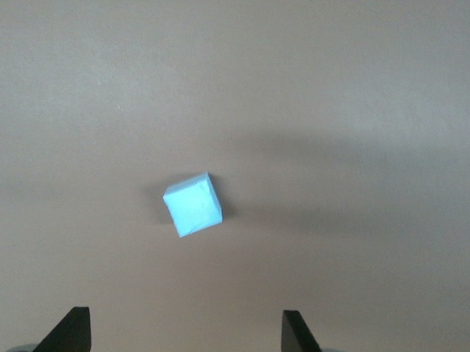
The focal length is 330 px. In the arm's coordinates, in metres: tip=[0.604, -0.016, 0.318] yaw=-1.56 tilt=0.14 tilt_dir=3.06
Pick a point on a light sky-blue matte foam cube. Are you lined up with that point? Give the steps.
Light sky-blue matte foam cube: at (192, 202)
Spot straight below the gripper: (201, 207)
Error right in the picture ≈ -0.012 m
Error up in the picture ≈ 0.008 m
Picture right, in the arm's axes = (cos(yaw), sin(yaw)) = (cos(-1.56), sin(-1.56)) = (0.011, -1.000)
Picture up, in the arm's axes = (-sin(yaw), cos(yaw)) = (1.000, 0.011)
Move = error right × picture right + error up × picture up = -0.012 × (0.011, -1.000) + 0.008 × (1.000, 0.011) = (0.008, 0.012) m
New position = tip + move = (0.604, -0.016) + (0.008, 0.012) = (0.612, -0.004) m
Length of the move = √(0.008² + 0.012²) = 0.014 m
Lined up (within 0.02 m)? 0.014 < 0.02, so yes
